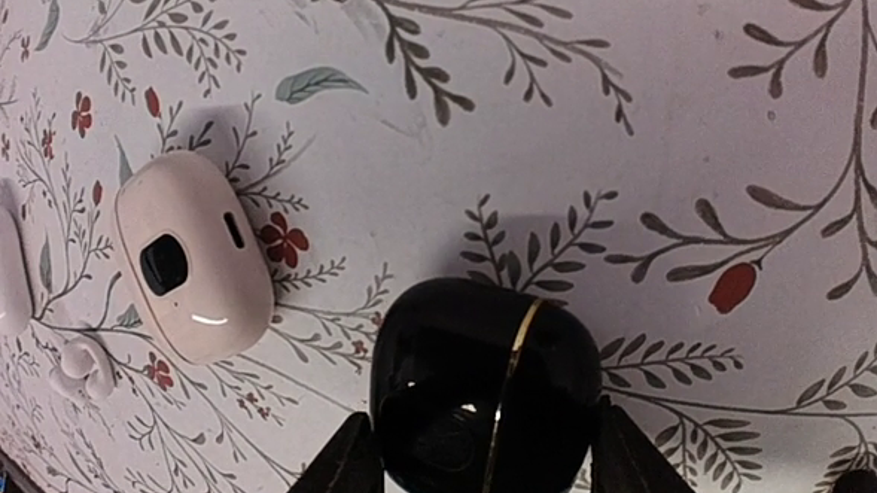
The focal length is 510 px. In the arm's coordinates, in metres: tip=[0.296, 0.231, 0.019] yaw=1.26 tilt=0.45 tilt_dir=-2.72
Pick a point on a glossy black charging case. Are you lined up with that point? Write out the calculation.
Glossy black charging case: at (484, 387)
Where the gripper would land: (485, 432)
Error right in the image ~ 0.003 m
Error up in the image ~ 0.017 m
Image right, in the arm's axes = (cos(yaw), sin(yaw)) = (cos(1.26), sin(1.26)) = (0.306, 0.952)
Image up, in the arm's axes = (-sin(yaw), cos(yaw)) = (-0.952, 0.306)
Move = error right * image right + error up * image up = 0.003 * (0.306, 0.952) + 0.017 * (-0.952, 0.306) = (-0.015, 0.008) m
Target = tip + move = (0.296, 0.231) + (-0.015, 0.008) = (0.281, 0.239) m
Length of the move = sqrt((-0.015)**2 + 0.008**2) = 0.017 m
Lined up (within 0.02 m)? 0.017 < 0.02, so yes
